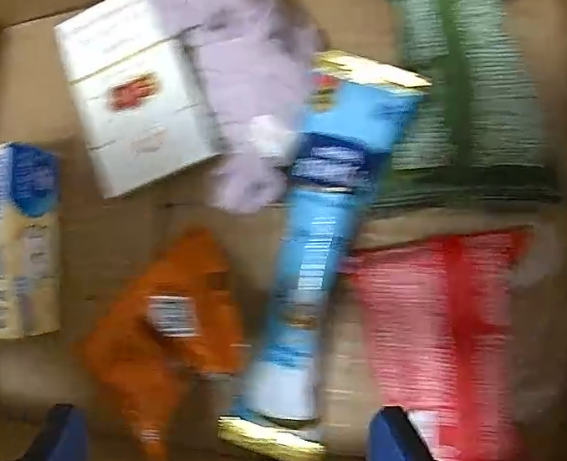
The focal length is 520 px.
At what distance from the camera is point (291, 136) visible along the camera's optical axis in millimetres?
197

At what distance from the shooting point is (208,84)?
0.211m

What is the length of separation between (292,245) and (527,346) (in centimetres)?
11.2

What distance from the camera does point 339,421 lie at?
0.705ft

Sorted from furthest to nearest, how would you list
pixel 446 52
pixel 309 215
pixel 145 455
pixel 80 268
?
pixel 80 268 → pixel 145 455 → pixel 309 215 → pixel 446 52

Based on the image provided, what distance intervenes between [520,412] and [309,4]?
0.210m

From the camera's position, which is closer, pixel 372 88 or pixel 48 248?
pixel 372 88

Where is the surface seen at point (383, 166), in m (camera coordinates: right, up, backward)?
(0.038, 0.025, -0.193)

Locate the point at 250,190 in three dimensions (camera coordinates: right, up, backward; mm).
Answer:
(-13, 16, -200)

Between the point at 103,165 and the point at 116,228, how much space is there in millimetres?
33

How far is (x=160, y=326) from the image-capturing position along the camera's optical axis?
18.6 centimetres

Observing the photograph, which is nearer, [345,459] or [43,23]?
[345,459]

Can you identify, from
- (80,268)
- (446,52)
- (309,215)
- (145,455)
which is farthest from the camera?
(80,268)

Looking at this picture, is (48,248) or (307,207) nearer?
(307,207)

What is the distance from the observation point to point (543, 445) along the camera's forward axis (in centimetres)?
19.6

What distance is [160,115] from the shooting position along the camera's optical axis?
0.749ft

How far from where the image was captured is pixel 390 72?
0.190 meters

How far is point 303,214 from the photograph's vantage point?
19.8 cm

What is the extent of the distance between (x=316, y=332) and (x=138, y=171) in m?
0.108

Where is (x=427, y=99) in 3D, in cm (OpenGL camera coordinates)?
(5.4, 4.9, -18.4)

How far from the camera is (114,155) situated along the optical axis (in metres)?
0.231

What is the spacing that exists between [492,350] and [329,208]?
3.17 inches

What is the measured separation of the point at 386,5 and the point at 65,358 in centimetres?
23.7
